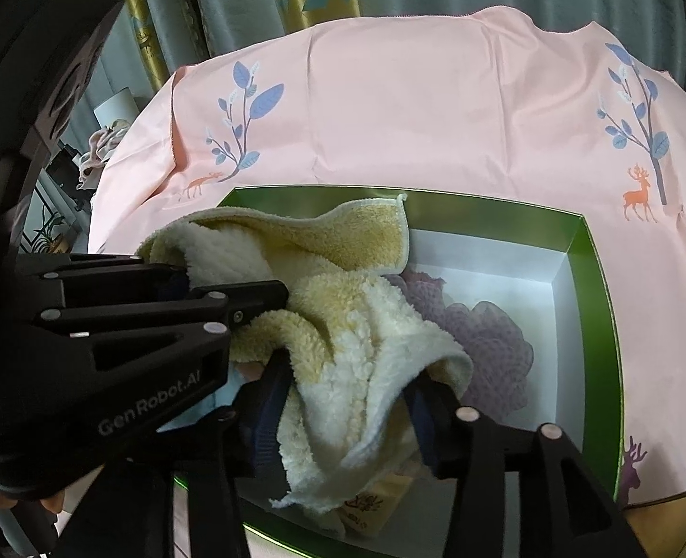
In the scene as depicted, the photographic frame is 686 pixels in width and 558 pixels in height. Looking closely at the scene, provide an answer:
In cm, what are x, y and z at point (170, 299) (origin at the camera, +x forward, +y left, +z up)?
(10.9, 7.4, -0.8)

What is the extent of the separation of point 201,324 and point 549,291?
0.23 m

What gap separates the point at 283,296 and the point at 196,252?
0.04 metres

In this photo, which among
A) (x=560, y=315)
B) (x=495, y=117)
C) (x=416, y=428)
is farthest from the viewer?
(x=495, y=117)

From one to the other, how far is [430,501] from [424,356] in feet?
0.35

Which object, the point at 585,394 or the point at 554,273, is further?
the point at 554,273

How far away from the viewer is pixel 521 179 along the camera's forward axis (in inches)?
10.89

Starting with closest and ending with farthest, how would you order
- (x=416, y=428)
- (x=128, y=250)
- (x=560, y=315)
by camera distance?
1. (x=416, y=428)
2. (x=560, y=315)
3. (x=128, y=250)

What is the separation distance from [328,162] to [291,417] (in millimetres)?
335

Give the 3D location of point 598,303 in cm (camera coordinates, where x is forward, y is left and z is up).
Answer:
(11.1, -13.6, -1.3)

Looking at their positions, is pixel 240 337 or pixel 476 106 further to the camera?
pixel 476 106

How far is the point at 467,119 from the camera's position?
28.7 cm

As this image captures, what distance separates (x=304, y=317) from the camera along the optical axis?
11.3 cm

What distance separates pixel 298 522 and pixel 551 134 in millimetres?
423

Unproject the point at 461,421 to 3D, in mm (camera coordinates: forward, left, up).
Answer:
(70, -33, -40)

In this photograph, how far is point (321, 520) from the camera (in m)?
0.10

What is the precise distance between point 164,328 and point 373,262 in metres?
0.14

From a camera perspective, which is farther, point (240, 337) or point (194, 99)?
point (194, 99)

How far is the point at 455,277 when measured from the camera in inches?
8.34

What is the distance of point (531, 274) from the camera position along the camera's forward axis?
189 mm

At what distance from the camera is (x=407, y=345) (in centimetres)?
8.9

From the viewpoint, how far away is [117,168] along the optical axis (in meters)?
0.42

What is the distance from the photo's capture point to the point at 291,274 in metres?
0.16
